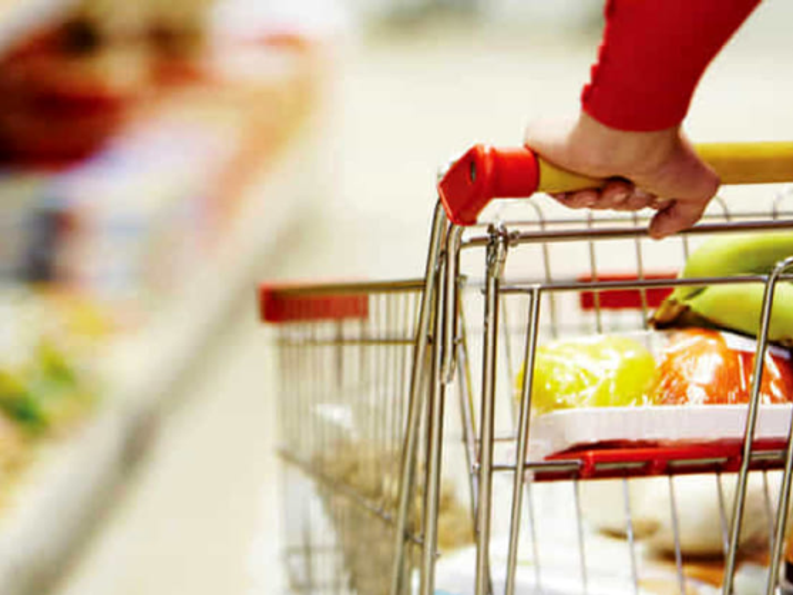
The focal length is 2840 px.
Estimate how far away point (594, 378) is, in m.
2.050
